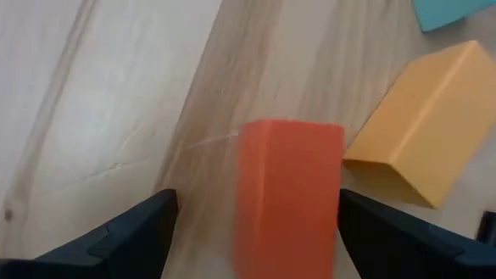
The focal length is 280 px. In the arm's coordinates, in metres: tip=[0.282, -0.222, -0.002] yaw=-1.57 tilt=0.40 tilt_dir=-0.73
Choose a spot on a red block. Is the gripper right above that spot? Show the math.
Red block: pixel (286, 208)
Spot straight below the gripper: (252, 202)
Gap right in the image ≈ 0.002 m
Gap up in the image ≈ 0.003 m
Image right, in the arm's axes = (cos(yaw), sin(yaw)) = (cos(-1.57), sin(-1.57)) = (0.001, -1.000)
Image up, in the arm's axes = (-sin(yaw), cos(yaw)) = (1.000, 0.001)
Move = gap right × image right + gap up × image up = 0.002 × (0.001, -1.000) + 0.003 × (1.000, 0.001) = (0.003, -0.002) m
Goal = tip + move = (0.282, -0.222) + (0.003, -0.002) = (0.285, -0.224) m
Distance to move = √(0.003² + (-0.002)²) = 0.004 m
Lined up (within 0.02 m)? 0.004 < 0.02, so yes
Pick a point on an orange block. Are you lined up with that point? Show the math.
Orange block: pixel (423, 139)
Spot straight below the gripper: (252, 202)
Gap right in the image ≈ 0.052 m
Gap up in the image ≈ 0.025 m
Image right, in the arm's axes = (cos(yaw), sin(yaw)) = (cos(-1.57), sin(-1.57)) = (0.001, -1.000)
Image up, in the arm's axes = (-sin(yaw), cos(yaw)) = (1.000, 0.001)
Move = gap right × image right + gap up × image up = 0.052 × (0.001, -1.000) + 0.025 × (1.000, 0.001) = (0.025, -0.052) m
Goal = tip + move = (0.282, -0.222) + (0.025, -0.052) = (0.307, -0.274) m
Distance to move = √(0.025² + (-0.052)²) = 0.058 m
Lined up (within 0.02 m)? 0.058 ≥ 0.02, so no
